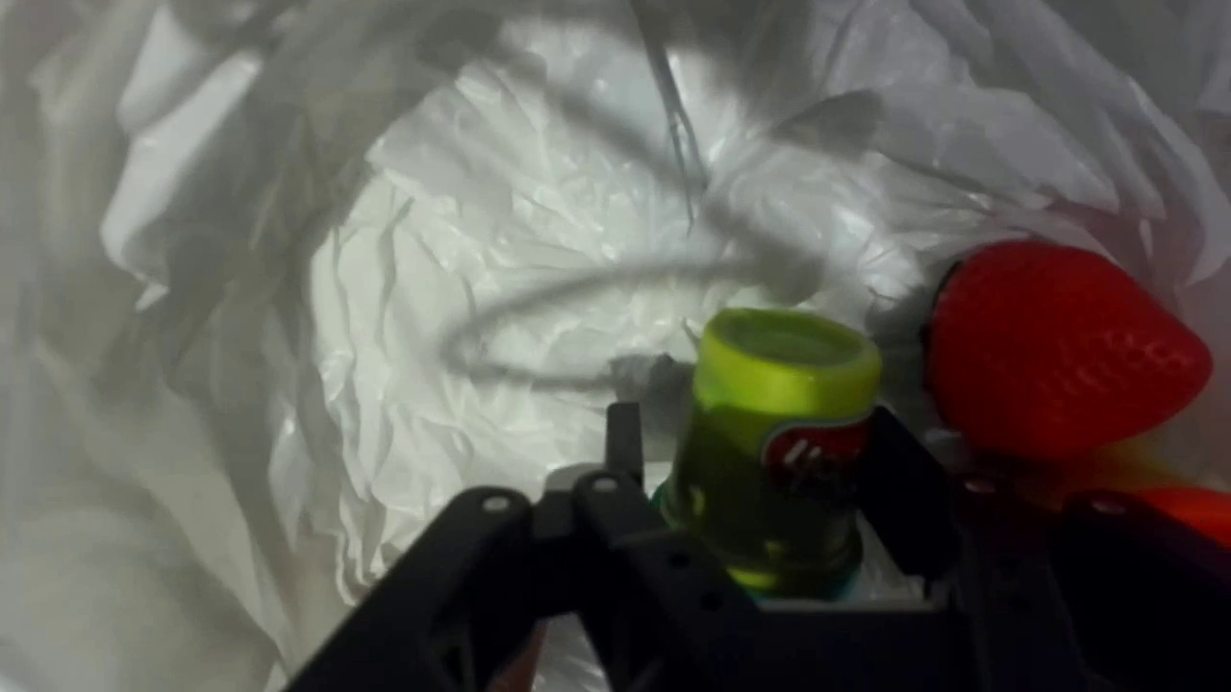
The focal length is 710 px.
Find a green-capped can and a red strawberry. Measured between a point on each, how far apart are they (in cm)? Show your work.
Green-capped can: at (750, 460), depth ≈ 13.3 cm
Red strawberry: at (1058, 351), depth ≈ 12.8 cm
Gap in the image plane ≈ 5.9 cm
Depth gap = 13.3 − 12.8 = 0.5 cm
Straight-line distance = √(gap in the image plane² + depth gap²) = √(5.9² + 0.5²) = 5.9 cm
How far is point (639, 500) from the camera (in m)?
0.120
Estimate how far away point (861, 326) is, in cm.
16.4
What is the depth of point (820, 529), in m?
0.136
